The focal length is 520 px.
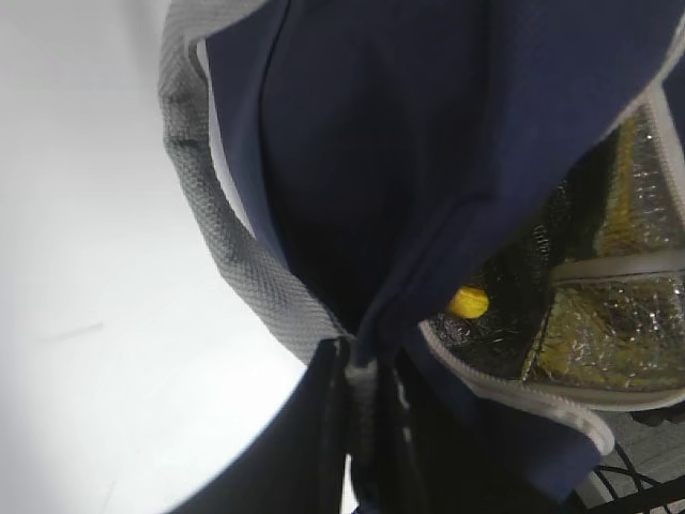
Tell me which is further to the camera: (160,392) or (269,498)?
(160,392)

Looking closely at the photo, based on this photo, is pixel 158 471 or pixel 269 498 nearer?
pixel 269 498

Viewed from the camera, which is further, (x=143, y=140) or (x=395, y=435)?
(x=143, y=140)

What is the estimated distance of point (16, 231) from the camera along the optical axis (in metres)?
0.306

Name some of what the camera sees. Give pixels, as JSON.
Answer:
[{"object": "grey strap", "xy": [258, 269]}]

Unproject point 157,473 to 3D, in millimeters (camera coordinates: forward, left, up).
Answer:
(345, 120, -152)

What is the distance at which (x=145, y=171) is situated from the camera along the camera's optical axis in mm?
314

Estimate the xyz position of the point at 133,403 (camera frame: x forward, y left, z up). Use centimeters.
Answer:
(33.6, 13.3, -10.4)

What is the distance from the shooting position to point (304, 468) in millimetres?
70

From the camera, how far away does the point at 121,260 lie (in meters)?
0.321

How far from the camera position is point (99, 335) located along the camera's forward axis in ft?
1.069

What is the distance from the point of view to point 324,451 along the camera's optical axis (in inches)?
2.97

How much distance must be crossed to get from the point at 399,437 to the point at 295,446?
0.016 meters

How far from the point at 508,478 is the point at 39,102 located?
31.5cm

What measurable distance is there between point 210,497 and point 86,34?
0.983 feet

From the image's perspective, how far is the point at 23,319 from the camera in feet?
1.035

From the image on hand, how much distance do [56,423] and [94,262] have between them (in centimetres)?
10.4

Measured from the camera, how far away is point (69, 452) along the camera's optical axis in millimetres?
333
